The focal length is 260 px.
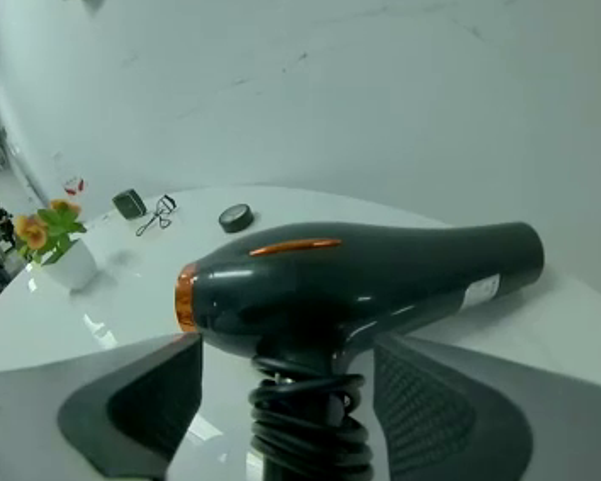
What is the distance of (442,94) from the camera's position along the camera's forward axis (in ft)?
0.747

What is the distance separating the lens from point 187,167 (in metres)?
0.512

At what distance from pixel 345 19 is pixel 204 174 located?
1.291 feet

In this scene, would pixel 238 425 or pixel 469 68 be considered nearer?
pixel 238 425

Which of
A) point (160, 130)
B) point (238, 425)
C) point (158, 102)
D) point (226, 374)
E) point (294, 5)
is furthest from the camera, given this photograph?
point (160, 130)

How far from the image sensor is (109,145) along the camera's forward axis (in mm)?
638

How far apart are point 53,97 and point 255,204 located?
1.088 meters

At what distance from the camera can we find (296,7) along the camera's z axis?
0.223 meters

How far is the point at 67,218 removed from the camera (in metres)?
0.310

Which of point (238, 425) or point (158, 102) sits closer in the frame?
point (238, 425)

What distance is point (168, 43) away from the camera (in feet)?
1.045

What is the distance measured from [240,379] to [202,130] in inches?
16.17

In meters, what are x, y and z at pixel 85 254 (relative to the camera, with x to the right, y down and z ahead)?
(-0.357, 0.033, 0.349)

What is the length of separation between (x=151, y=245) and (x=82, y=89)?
60.5cm

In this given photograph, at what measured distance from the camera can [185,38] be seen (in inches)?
11.88

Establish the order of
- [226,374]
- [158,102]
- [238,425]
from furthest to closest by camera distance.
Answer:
1. [158,102]
2. [226,374]
3. [238,425]

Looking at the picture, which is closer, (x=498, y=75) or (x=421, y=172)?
(x=498, y=75)

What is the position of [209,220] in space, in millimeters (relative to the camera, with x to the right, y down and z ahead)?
(-149, -32, 403)

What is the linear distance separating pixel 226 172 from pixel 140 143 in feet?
0.987

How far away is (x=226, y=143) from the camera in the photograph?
416 millimetres

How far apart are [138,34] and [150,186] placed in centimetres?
42.2

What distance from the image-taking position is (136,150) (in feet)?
1.884

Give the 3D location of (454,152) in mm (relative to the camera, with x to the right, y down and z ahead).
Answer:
(179, -97, 262)
